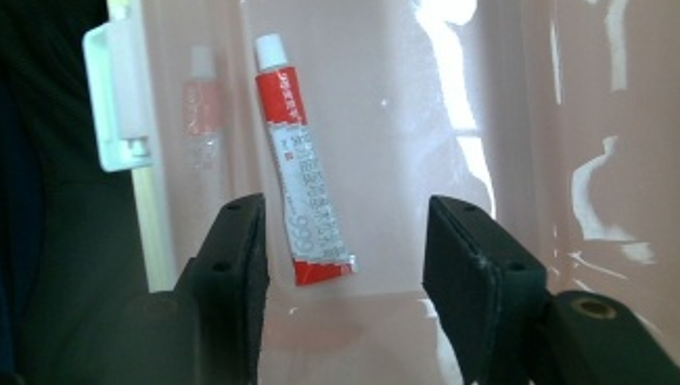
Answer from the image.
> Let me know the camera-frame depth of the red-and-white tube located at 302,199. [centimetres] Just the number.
23.4
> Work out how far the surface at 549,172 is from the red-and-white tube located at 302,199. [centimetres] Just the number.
12.9
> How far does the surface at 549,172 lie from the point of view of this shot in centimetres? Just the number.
24.5
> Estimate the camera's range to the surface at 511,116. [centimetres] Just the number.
24.3
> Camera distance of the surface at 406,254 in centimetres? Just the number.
24.8
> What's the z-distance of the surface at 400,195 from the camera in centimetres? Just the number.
24.6
